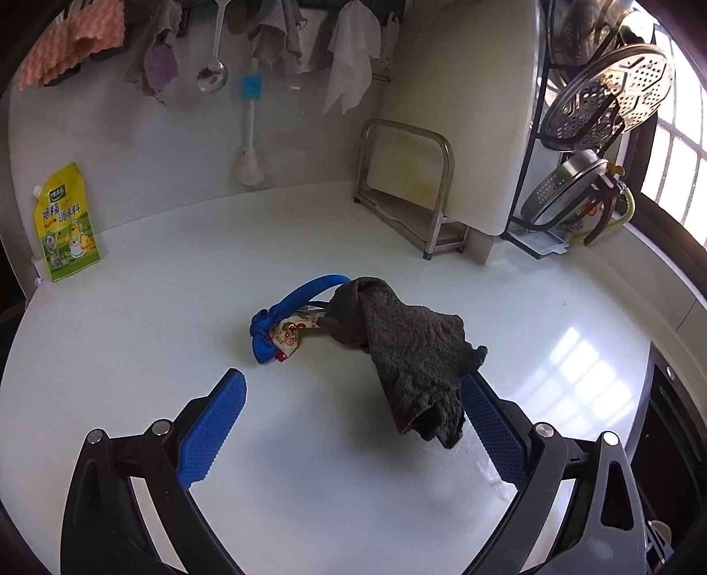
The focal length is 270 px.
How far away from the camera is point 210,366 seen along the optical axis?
0.205 metres

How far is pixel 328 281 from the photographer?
8.41 inches

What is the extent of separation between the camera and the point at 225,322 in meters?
0.245

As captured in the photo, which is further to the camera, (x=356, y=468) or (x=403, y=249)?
(x=403, y=249)

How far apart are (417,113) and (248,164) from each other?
0.888 ft

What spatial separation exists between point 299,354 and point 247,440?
8.8cm

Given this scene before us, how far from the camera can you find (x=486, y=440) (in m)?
0.080

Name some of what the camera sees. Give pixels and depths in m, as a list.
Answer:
- blue strap [300,296]: 0.211 m
- printed wrapper [290,338]: 0.222 m
- white kitchen counter [132,354]: 0.196 m
- grey rag [410,354]: 0.188 m

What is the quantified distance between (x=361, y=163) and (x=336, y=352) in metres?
0.362

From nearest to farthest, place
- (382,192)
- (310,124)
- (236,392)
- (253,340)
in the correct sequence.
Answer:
(236,392) < (253,340) < (310,124) < (382,192)

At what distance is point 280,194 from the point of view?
43.6cm

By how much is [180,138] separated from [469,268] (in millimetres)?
477

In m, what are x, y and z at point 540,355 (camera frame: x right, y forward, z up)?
(0.210, 0.248, -0.066)

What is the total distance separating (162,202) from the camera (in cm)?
34.0

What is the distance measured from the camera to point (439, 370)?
176 millimetres

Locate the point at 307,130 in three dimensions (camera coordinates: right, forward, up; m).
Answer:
(-0.076, 0.385, 0.274)

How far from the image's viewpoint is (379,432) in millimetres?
180

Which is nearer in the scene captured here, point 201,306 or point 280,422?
point 280,422
